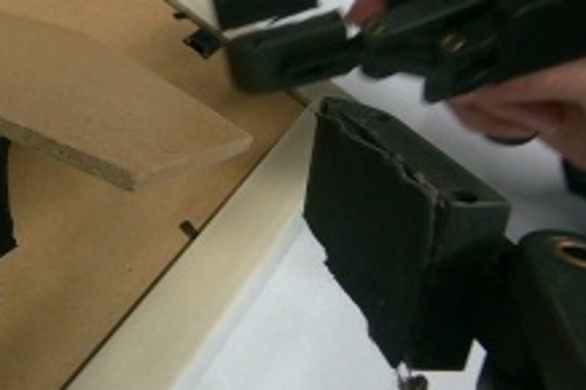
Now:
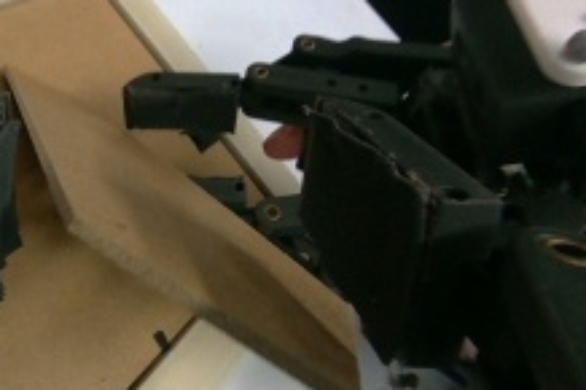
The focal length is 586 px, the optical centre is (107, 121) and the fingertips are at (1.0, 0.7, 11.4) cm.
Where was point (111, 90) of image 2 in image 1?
[101, 16]
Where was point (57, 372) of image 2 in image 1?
[80, 266]
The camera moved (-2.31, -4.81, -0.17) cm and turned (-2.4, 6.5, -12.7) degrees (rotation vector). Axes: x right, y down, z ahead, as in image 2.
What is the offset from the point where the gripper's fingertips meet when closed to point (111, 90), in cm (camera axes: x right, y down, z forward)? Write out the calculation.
Same point in image 1: (101, 16)
Lens distortion: small
With the camera's turn undone = (101, 16) rotated by (2.4, -6.5, 12.7) degrees = (61, -16)
Parallax in y = -16 - 90 = -106 px
Pixels from centre = -16 - 121 = -137 px
Depth = (focal length · move down - pixels from centre · move ahead) / parallax = (586 · (-4.81) - (-137) · (-0.17)) / (-106) = (-2818.66 - 23.29) / (-106) = -2841.95 / (-106) = 26.8 cm
Right of the camera = (x - centre x) · depth / focal length = (111 - 107) · 26.8 / 586 = 0.2 cm
Down from the camera = (y - centre y) · depth / focal length = (90 - 121) · 26.8 / 586 = -1.4 cm
Offset = (right, down, depth) - fingertips = (0.2, -1.4, 26.8) - (1.0, 0.7, 11.4) = (-0.8, -2.1, 15.4) cm
Between the fingers? no
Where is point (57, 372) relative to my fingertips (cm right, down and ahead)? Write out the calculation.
Same point in image 1: (80, 266)
Lens distortion: small
With the camera's turn undone = (80, 266) rotated by (2.4, -6.5, 12.7) degrees = (-15, 225)
Parallax in y = 225 - 372 = -147 px
Pixels from centre = 225 - 121 = 104 px
Depth = (focal length · move down - pixels from centre · move ahead) / parallax = (586 · (-4.81) - 104 · (-0.17)) / (-147) = (-2818.66 - (-17.68)) / (-147) = -2800.98 / (-147) = 19.1 cm
Right of the camera = (x - centre x) · depth / focal length = (57 - 107) · 19.1 / 586 = -1.6 cm
Down from the camera = (y - centre y) · depth / focal length = (372 - 121) · 19.1 / 586 = 8.2 cm
Offset = (right, down, depth) - fingertips = (-1.6, 8.2, 19.1) - (1.0, 0.7, 11.4) = (-2.6, 7.5, 7.7) cm
Between the fingers? no
